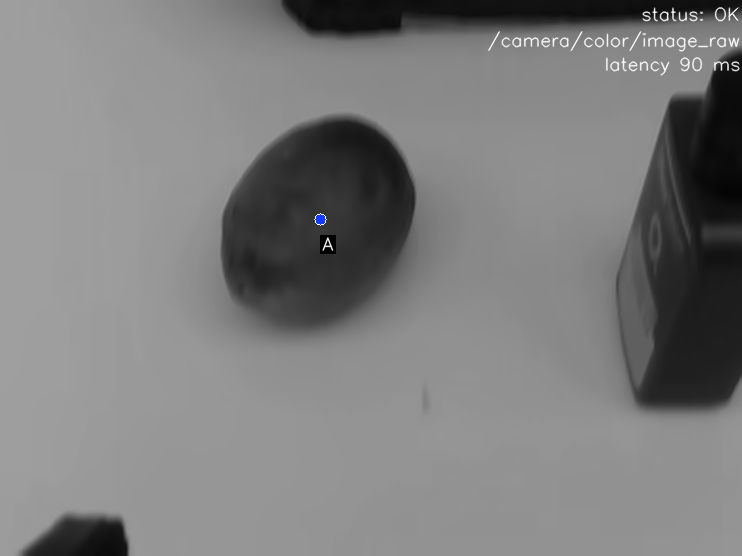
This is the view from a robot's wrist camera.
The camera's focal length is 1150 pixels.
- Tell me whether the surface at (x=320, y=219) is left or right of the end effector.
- left
